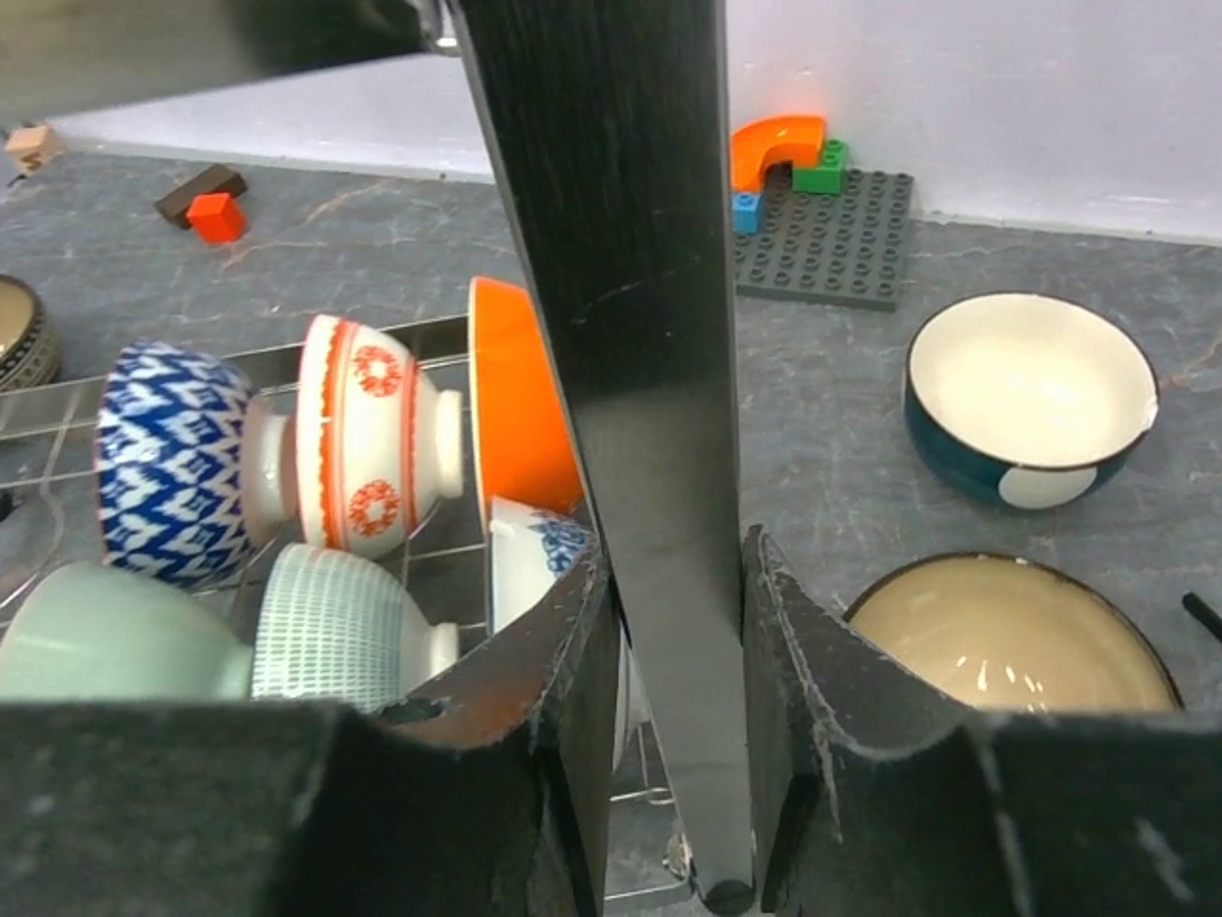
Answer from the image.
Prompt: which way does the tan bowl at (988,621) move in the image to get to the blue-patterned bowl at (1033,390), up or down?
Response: up

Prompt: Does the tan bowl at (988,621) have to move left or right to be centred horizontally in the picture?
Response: left

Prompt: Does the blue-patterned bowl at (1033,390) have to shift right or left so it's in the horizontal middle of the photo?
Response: left

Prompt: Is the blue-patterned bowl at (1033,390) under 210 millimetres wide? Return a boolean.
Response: true

